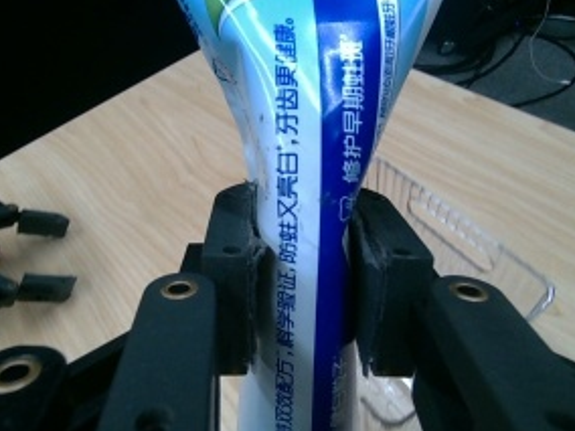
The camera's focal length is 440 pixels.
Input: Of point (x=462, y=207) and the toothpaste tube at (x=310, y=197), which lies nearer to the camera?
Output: Checking point (x=462, y=207) against the toothpaste tube at (x=310, y=197), the one with less depth is the toothpaste tube at (x=310, y=197).
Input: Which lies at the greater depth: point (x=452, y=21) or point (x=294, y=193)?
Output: Of point (x=452, y=21) and point (x=294, y=193), the one farther from the camera is point (x=452, y=21).
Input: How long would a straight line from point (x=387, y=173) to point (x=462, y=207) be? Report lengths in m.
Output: Measured point to point, point (x=387, y=173) and point (x=462, y=207) are 0.151 metres apart.
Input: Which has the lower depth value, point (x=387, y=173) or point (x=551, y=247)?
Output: From the camera's viewpoint, the closer of point (x=387, y=173) and point (x=551, y=247) is point (x=387, y=173).
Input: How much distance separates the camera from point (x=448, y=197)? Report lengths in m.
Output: Seen from the camera, point (x=448, y=197) lies at a depth of 0.370 metres.
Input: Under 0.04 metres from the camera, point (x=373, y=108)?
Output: Nope
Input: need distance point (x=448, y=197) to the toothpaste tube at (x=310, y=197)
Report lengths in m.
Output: The distance from point (x=448, y=197) to the toothpaste tube at (x=310, y=197) is 0.318 metres.
